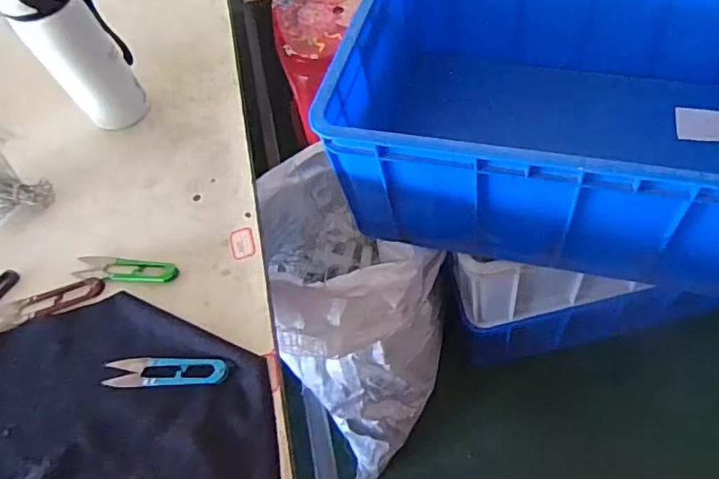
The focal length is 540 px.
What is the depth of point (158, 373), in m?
0.519
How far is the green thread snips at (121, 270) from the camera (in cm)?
59.0
